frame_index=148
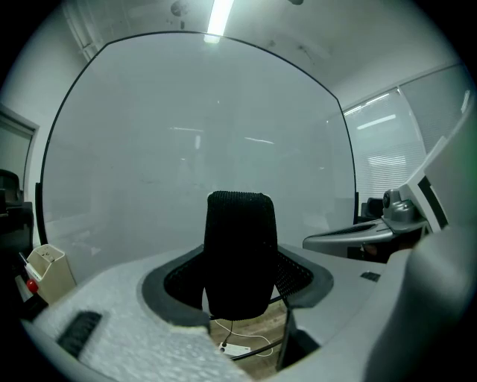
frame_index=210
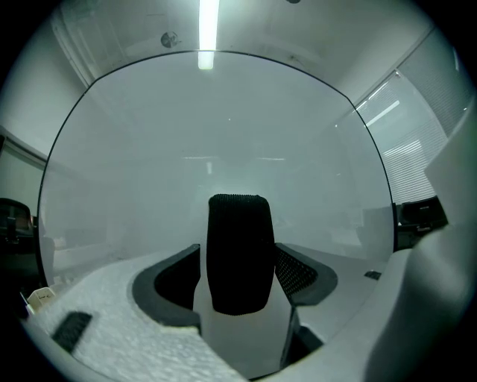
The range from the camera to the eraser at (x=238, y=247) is 9.0 centimeters.
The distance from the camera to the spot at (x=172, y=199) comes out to 10.3 centimeters.
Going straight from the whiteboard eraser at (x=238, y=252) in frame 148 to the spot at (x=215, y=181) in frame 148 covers 12.9 centimeters.
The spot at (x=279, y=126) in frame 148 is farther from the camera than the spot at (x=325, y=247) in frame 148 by 14.6 centimeters.
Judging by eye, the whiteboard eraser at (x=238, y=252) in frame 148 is 8.6 centimeters from the camera.
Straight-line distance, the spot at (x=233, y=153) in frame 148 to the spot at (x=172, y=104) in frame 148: 15.3 centimeters.
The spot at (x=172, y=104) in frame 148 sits 16.1 centimeters from the camera.
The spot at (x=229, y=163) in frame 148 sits 19.8 centimeters from the camera.
